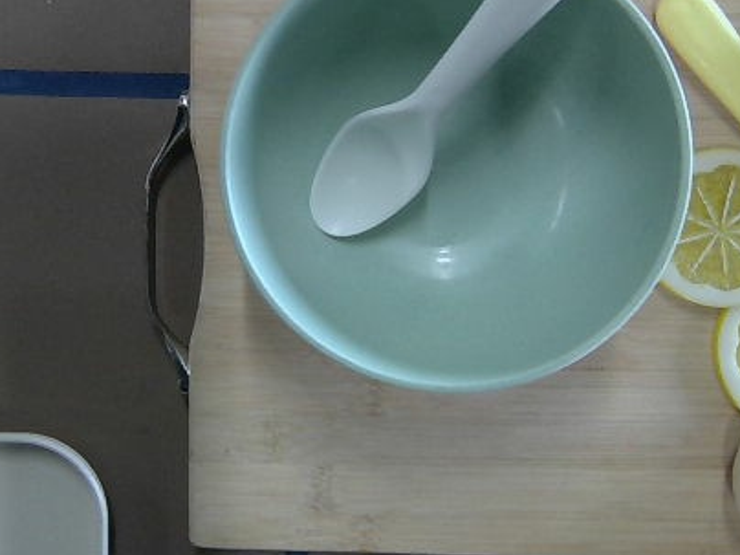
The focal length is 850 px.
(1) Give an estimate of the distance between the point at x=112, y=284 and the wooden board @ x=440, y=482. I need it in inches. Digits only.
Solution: 5.9
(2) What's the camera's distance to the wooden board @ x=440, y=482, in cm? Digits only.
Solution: 33.5
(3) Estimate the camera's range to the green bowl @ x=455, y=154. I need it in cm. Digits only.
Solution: 29.9
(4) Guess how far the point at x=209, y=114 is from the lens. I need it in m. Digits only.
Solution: 0.317
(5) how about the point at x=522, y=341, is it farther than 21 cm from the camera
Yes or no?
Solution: Yes
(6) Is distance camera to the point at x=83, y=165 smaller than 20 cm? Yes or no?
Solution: No
